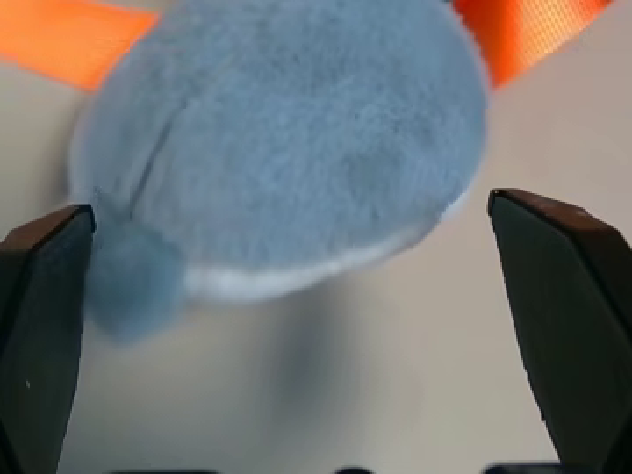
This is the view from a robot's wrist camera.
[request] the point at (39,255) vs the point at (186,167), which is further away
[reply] the point at (186,167)
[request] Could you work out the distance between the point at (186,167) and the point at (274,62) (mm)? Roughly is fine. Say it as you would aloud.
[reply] twenty-six millimetres
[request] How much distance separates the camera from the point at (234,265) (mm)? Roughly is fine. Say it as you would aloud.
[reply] one hundred twenty-nine millimetres
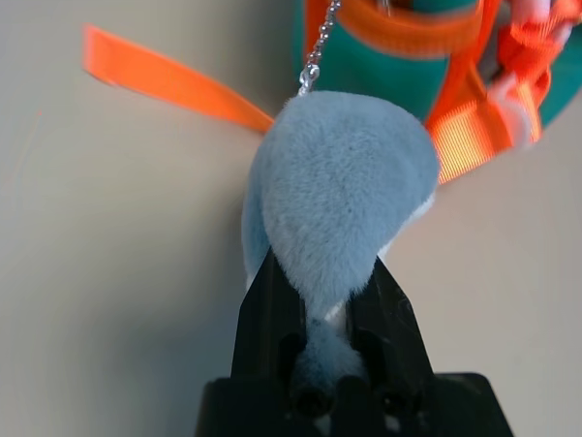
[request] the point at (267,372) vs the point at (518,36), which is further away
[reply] the point at (518,36)
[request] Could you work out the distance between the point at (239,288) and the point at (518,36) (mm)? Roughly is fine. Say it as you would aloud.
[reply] one hundred eighty-nine millimetres
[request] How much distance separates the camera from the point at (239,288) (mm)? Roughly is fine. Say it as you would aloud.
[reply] two hundred seven millimetres
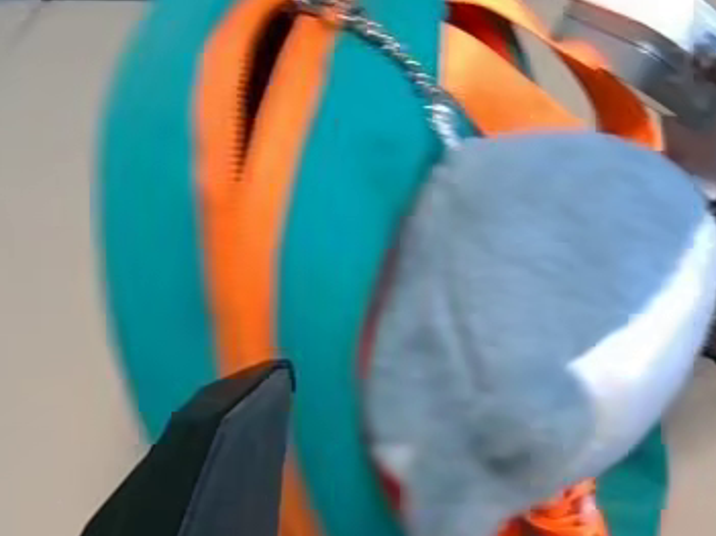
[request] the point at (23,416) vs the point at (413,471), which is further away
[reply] the point at (23,416)
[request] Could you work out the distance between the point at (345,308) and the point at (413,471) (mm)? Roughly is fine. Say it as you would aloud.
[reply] thirty-nine millimetres
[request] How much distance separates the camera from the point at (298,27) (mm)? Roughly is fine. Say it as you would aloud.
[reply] two hundred six millimetres
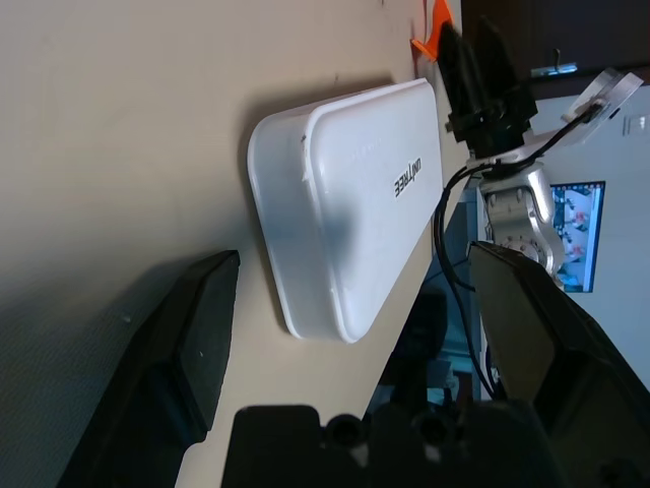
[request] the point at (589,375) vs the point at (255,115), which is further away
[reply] the point at (255,115)
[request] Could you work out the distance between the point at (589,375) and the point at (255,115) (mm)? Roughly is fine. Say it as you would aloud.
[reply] one hundred twenty-one millimetres
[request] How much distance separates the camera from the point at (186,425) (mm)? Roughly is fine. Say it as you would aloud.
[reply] eighty-six millimetres
